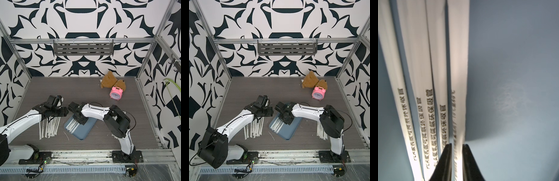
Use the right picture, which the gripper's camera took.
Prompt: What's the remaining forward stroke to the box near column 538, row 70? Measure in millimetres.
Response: 7 millimetres more.

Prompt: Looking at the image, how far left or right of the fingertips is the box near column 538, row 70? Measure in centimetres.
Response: Around 5.4 centimetres right.

